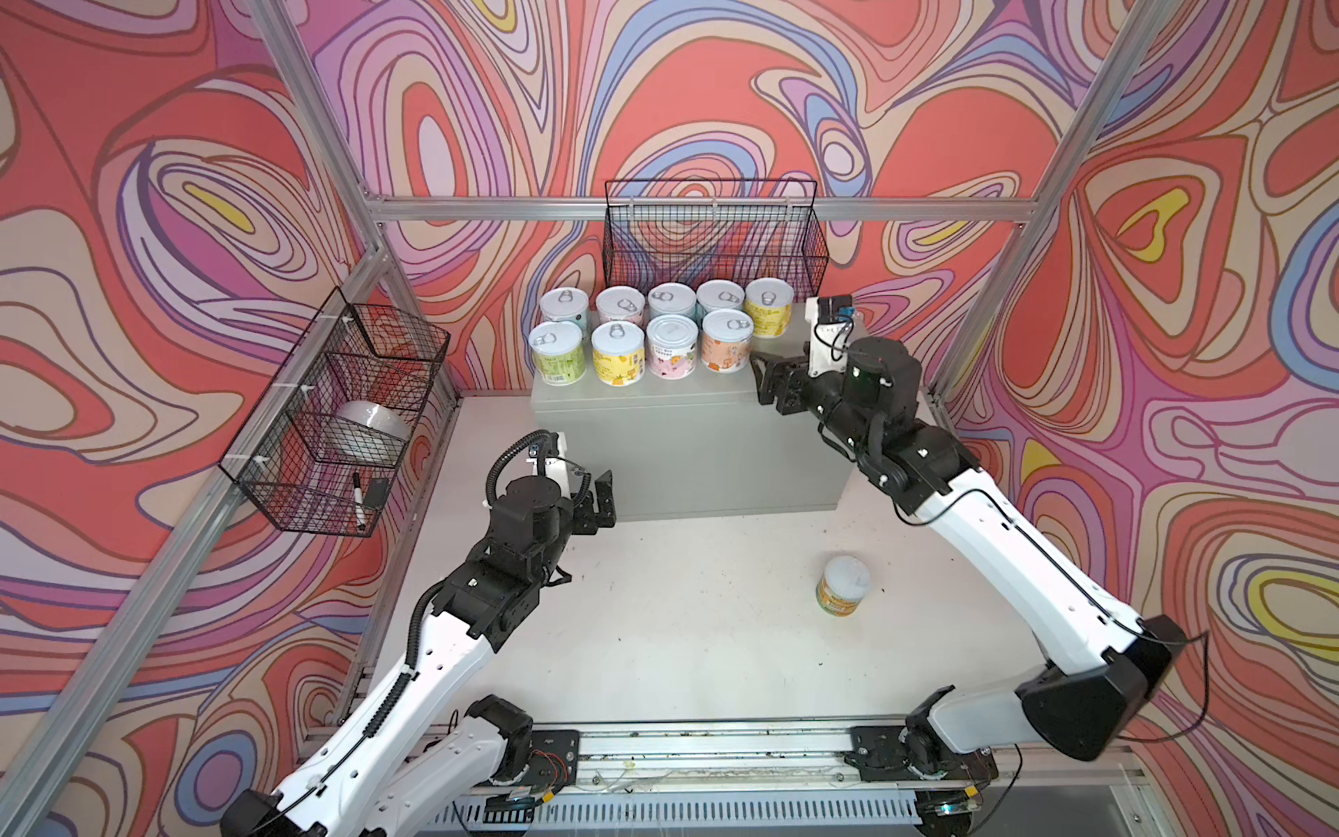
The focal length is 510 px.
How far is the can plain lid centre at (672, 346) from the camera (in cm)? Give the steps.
Real size ≈ 10.3 cm
Edges: (672, 312), (672, 379)
Size in the image = 379 - 312 = 67 px
Distance from the camera = focal length × real size / size in the image = 510 × 10.3 / 67 = 78.4 cm
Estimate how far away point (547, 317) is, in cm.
77.1
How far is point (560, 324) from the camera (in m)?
0.753
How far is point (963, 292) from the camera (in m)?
1.088
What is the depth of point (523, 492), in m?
0.543
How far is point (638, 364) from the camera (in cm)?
74.0
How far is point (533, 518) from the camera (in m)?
0.529
